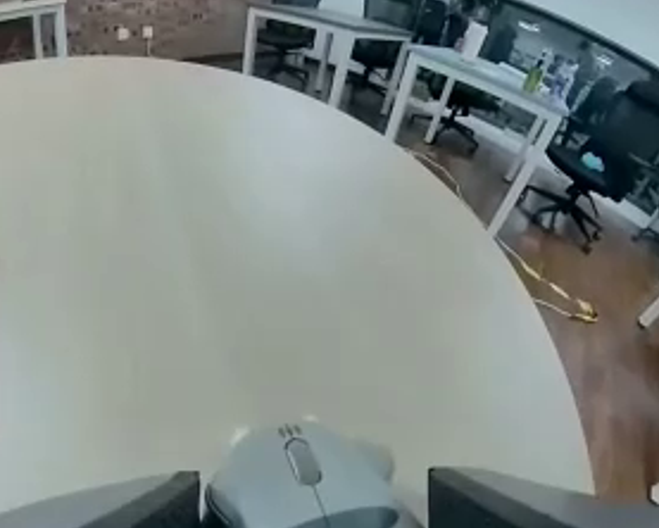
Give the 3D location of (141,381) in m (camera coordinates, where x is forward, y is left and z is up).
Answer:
(0.134, 0.079, -0.049)

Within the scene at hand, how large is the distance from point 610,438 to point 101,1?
405.3cm

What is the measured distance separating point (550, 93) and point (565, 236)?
3.531 ft

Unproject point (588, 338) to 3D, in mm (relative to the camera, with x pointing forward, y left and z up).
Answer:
(1436, -1201, -323)

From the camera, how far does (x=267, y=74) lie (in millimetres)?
3236

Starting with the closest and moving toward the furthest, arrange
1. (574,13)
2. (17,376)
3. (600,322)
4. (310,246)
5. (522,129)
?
1. (17,376)
2. (310,246)
3. (600,322)
4. (574,13)
5. (522,129)

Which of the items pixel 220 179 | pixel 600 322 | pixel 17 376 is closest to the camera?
pixel 17 376

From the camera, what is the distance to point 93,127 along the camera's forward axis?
1.010 ft

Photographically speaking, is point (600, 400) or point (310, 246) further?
point (600, 400)

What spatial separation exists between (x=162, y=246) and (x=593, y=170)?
2.621m

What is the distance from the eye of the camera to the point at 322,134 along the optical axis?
0.391 meters

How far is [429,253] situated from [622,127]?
2611 mm

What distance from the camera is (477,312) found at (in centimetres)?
22.2

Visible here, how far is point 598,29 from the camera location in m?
2.408

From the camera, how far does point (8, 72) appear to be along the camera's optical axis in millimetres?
435

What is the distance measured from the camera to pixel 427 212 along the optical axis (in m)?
0.306

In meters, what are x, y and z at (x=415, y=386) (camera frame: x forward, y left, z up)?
(0.168, -0.043, -0.060)

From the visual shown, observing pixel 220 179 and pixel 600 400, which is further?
pixel 600 400

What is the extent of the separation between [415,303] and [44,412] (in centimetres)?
19.9

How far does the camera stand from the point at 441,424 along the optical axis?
0.155m

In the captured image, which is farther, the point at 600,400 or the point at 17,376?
the point at 600,400

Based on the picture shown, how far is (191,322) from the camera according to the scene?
164mm

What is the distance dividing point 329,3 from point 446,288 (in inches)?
175.30
